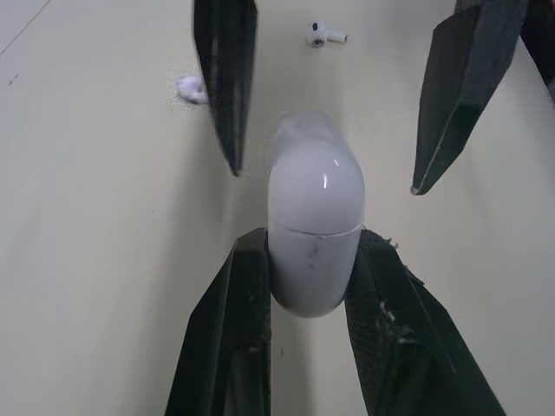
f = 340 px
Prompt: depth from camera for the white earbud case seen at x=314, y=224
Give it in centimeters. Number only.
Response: 6.6

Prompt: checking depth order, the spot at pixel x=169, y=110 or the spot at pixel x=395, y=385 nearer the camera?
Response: spot at pixel x=395, y=385

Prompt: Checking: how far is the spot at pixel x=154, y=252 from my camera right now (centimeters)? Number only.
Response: 16.6

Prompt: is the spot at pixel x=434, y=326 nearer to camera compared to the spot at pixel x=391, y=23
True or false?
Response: true

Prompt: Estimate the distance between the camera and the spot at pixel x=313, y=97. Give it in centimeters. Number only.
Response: 22.4

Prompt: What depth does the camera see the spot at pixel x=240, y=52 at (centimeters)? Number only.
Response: 9.1

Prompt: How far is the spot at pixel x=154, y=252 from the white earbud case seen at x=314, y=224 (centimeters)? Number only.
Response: 12.2

